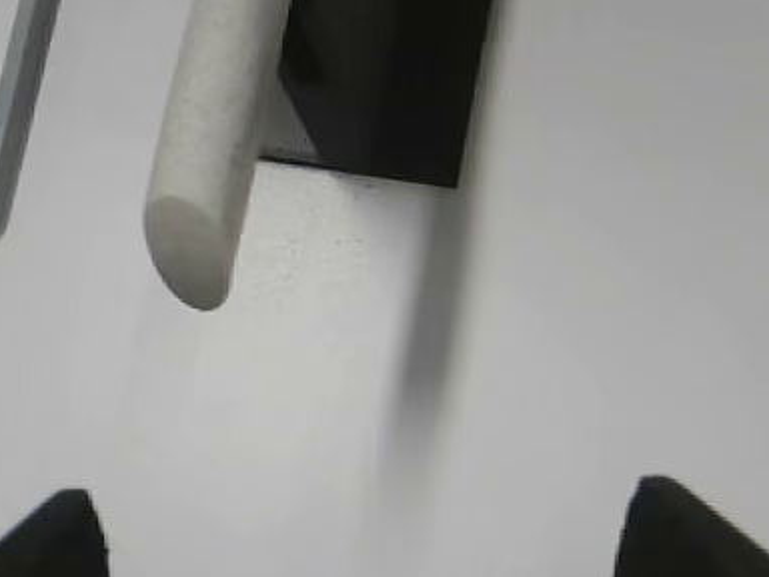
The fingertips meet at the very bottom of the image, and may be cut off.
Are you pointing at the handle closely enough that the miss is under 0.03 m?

No

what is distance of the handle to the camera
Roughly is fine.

0.20 m

